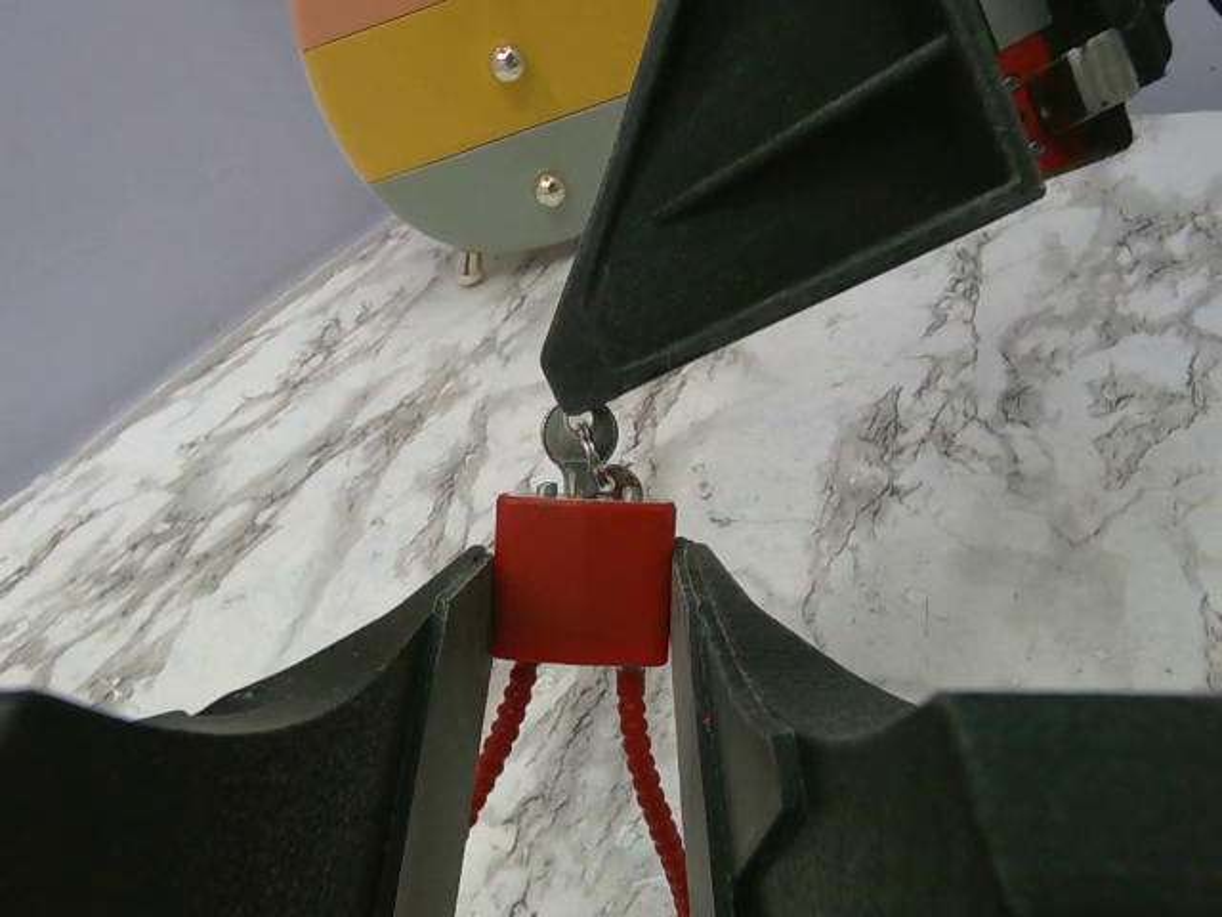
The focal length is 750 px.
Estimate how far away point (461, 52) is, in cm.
43.7
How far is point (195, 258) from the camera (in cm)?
59.3
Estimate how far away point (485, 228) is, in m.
0.507
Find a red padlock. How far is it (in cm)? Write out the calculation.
Location: (583, 564)
Opposite edges: (579, 664), (587, 500)
Apparent size = √((587 − 579)² + (664 − 500)²) = 164 px
True size ≈ 3.0 cm
Depth = focal length × true size ÷ apparent size = 750 × 3.0 ÷ 164 = 13.7 cm
